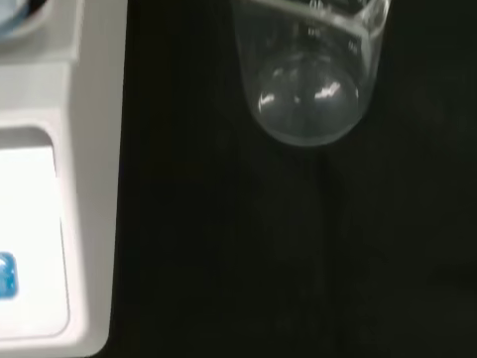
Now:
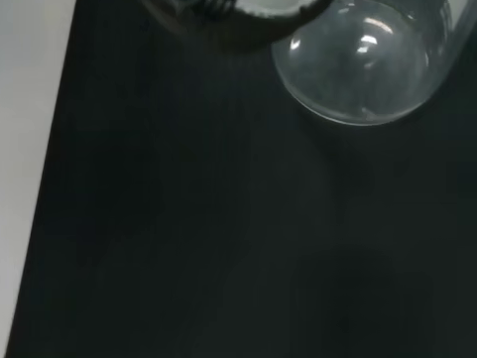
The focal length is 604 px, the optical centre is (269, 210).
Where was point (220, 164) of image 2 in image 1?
[239, 187]
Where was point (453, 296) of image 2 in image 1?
[412, 272]
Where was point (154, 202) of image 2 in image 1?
[193, 220]
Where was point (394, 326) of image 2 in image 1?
[371, 296]
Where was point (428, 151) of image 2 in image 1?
[391, 166]
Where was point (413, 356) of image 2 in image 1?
[385, 316]
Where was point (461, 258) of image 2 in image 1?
[417, 244]
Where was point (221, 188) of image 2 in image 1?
[241, 206]
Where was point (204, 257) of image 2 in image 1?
[233, 257]
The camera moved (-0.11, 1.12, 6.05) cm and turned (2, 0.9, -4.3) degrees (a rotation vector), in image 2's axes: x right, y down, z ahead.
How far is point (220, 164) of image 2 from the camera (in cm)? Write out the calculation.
In image 1: (239, 187)
Lens distortion: small
With the camera's turn undone = (239, 187) rotated by (-2, -0.9, 4.3) degrees = (231, 206)
Parallax in y = 206 − 164 = 42 px
Pixels from centre = 206 − 210 = -4 px
Depth = (focal length × move down − pixels from centre × move ahead) ÷ parallax = (604 × 1.12 − (-4) × 6.05) ÷ 42 = (676.48 − (-24.2)) ÷ 42 = 700.68 ÷ 42 = 16.7 cm
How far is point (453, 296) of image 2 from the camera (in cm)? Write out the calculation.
In image 1: (412, 272)
Lens distortion: small
With the camera's turn undone = (412, 272) rotated by (-2, -0.9, 4.3) degrees = (397, 303)
Parallax in x = 397 − 453 = -56 px
Pixels from centre = 397 − 269 = 128 px
Depth = (focal length × move right − pixels from centre × move ahead) ÷ parallax = (604 × (-0.11) − 128 × 6.05) ÷ (-56) = (-66.44 − 774.4) ÷ (-56) = -840.84 ÷ (-56) = 15.0 cm
